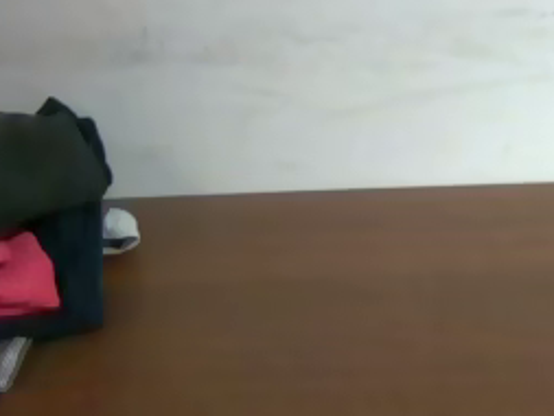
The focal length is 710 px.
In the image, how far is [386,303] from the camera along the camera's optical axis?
454 millimetres

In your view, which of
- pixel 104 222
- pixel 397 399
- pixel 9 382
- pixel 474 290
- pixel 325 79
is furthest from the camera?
pixel 325 79

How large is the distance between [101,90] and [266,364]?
0.308 meters

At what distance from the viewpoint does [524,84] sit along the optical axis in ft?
1.898

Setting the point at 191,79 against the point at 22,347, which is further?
the point at 191,79

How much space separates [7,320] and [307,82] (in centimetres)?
29.9

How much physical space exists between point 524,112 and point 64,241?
1.229 ft

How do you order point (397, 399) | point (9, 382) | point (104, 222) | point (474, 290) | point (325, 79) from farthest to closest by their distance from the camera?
point (325, 79) → point (104, 222) → point (474, 290) → point (9, 382) → point (397, 399)

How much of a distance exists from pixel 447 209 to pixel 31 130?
310mm

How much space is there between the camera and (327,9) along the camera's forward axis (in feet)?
1.883

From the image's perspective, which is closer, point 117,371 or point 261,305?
point 117,371

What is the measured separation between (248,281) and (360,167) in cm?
17.6

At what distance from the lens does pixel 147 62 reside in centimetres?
60.5

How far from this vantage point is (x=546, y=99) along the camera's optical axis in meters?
0.582

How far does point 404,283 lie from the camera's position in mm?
475

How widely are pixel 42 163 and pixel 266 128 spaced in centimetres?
20.7

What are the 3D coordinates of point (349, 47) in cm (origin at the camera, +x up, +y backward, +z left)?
(12.8, -58.3, -6.0)

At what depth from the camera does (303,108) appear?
606 millimetres

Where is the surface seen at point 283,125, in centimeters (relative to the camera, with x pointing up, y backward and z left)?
(6.8, -61.4, -0.8)

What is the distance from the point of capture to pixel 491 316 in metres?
0.429

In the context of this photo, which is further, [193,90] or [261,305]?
[193,90]

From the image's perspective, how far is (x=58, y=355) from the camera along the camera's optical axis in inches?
17.16

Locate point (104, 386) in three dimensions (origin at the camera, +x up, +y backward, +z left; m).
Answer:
(-0.099, -0.404, 0.094)
